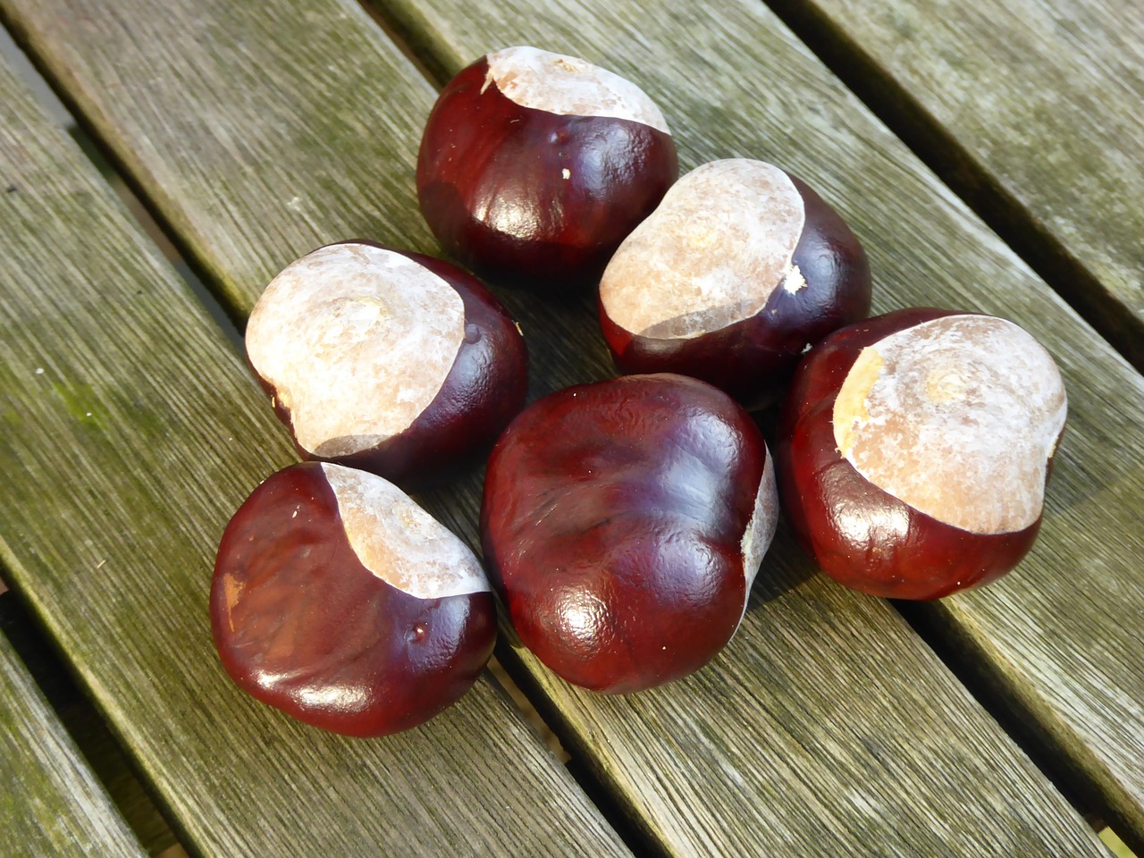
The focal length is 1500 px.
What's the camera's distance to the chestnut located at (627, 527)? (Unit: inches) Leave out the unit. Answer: 6.4
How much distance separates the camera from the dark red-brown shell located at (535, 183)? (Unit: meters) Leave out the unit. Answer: 0.184
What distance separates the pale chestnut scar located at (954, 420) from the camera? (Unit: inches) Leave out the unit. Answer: 6.5
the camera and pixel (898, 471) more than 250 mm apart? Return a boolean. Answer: false
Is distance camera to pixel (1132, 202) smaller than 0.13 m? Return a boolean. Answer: false
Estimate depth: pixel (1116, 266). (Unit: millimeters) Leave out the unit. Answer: 212
